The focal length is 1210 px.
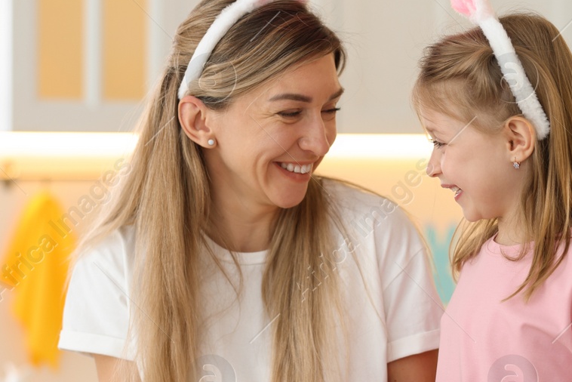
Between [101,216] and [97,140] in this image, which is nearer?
[101,216]

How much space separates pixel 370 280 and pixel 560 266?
0.31m

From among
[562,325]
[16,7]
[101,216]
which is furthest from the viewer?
[16,7]

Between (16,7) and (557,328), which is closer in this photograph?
(557,328)

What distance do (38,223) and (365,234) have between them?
130 centimetres

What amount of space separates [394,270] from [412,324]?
8 centimetres

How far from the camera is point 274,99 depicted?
1676mm

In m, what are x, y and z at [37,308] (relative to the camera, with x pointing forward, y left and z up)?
(2.87, 0.58, -0.27)

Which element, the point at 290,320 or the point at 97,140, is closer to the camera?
the point at 290,320

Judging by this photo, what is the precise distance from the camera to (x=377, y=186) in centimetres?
332

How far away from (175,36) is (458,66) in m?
0.42

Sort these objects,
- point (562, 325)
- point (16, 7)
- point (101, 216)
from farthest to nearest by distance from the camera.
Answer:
point (16, 7)
point (101, 216)
point (562, 325)

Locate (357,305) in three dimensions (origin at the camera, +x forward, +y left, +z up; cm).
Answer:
(173, -10, -16)

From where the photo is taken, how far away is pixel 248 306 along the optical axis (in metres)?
1.73

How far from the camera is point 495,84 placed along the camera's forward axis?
163cm

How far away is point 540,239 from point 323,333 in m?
0.34

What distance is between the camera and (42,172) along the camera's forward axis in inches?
115

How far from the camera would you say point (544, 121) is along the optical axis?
160 centimetres

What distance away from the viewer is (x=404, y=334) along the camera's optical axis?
5.67 feet

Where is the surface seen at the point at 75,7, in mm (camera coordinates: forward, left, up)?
(2695, 458, 401)

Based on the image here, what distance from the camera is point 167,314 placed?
5.39 ft

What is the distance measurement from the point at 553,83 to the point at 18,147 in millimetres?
1614

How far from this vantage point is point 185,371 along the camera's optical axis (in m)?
1.63
